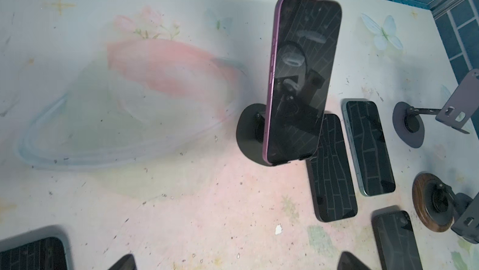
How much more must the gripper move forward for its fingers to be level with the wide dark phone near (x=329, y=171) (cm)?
18.9 centimetres
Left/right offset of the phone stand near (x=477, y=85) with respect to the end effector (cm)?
Right 36.8 centimetres
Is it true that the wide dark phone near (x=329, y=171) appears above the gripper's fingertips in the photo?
Yes
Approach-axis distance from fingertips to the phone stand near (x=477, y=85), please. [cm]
24.7 centimetres
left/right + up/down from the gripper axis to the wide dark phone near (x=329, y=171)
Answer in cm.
Right 14.2 centimetres / down 8.2 centimetres
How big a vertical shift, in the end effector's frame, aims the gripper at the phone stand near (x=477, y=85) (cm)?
Up 2.3 centimetres
